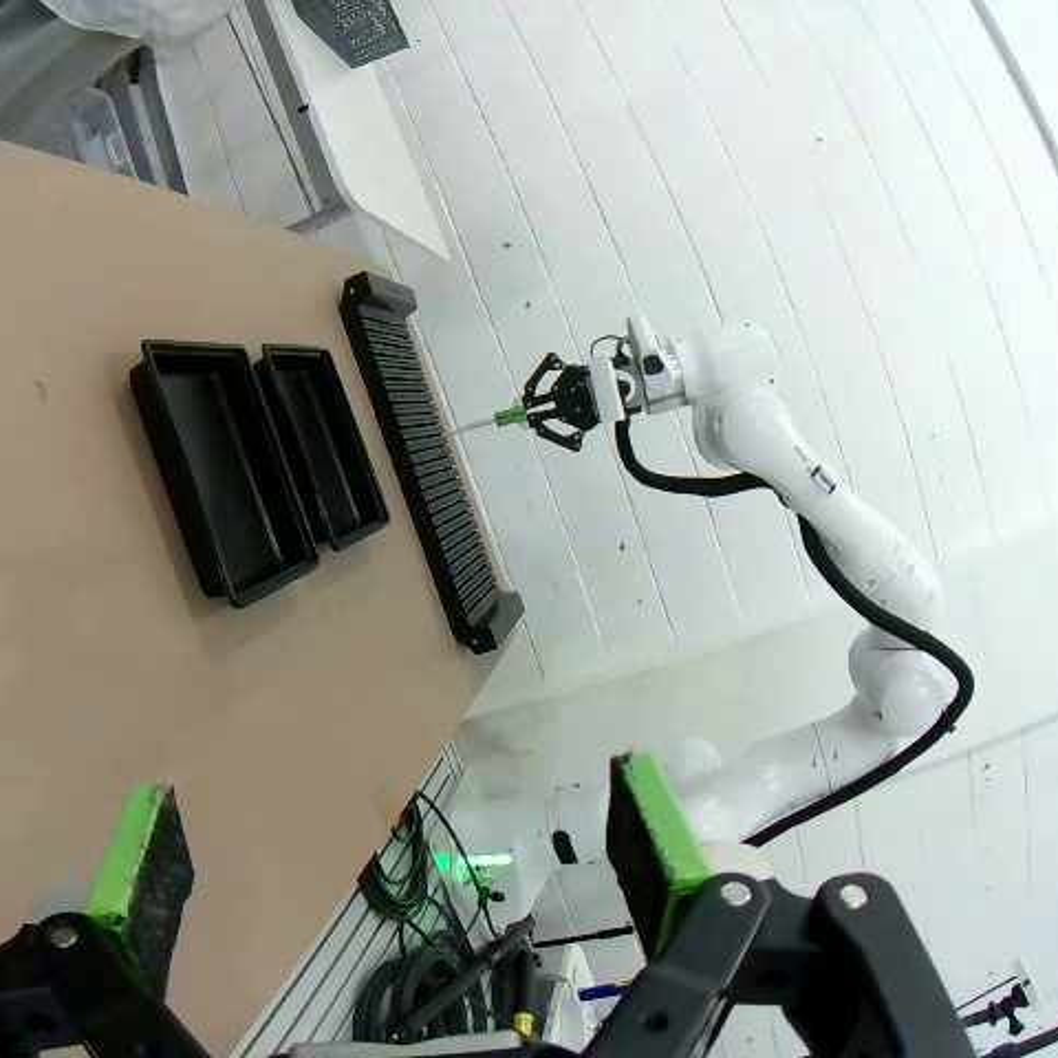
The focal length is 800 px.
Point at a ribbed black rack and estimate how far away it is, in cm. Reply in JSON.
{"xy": [481, 611], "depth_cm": 97.1}
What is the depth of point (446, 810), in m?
1.079
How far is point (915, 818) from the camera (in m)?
1.924
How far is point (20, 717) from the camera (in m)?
0.352
